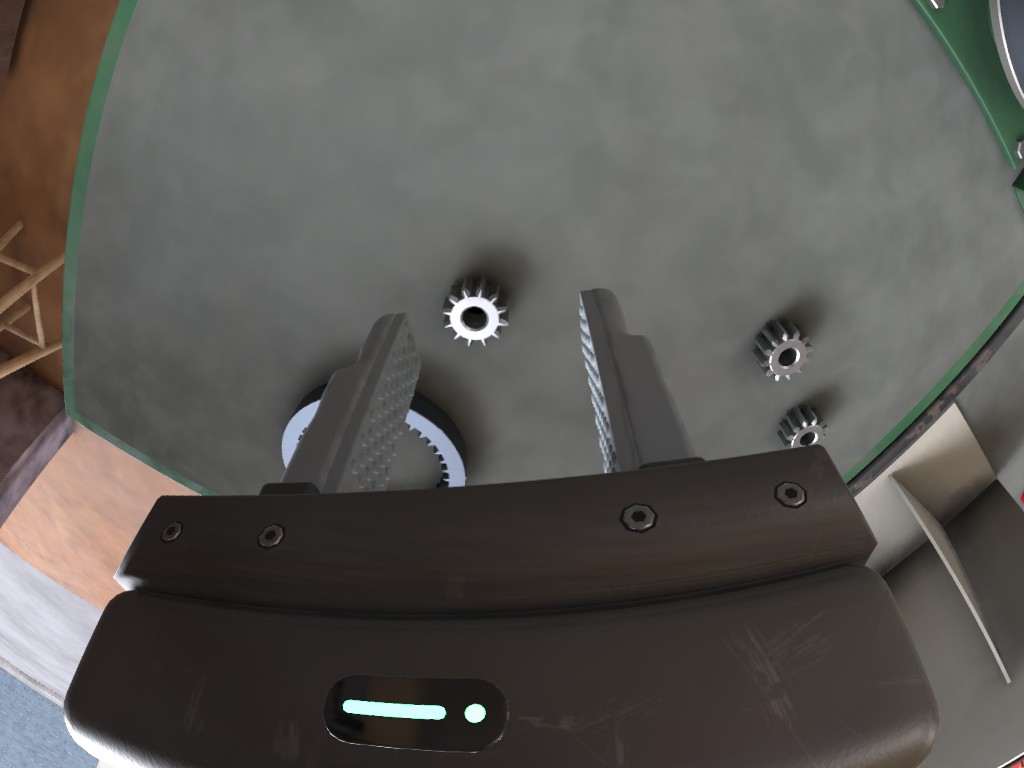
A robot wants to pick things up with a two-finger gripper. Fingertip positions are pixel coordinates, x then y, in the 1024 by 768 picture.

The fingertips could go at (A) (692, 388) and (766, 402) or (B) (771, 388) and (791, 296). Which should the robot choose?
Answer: B

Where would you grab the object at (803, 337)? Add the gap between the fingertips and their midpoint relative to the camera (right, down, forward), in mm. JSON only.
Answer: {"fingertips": [[743, 373], [813, 314]], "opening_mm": 56, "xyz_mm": [158, -23, 268]}

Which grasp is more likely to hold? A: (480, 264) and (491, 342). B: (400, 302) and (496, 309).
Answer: A

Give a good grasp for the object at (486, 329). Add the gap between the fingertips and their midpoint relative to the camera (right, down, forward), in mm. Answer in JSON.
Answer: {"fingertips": [[423, 297], [529, 314]], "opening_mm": 56, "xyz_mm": [-18, -41, 258]}

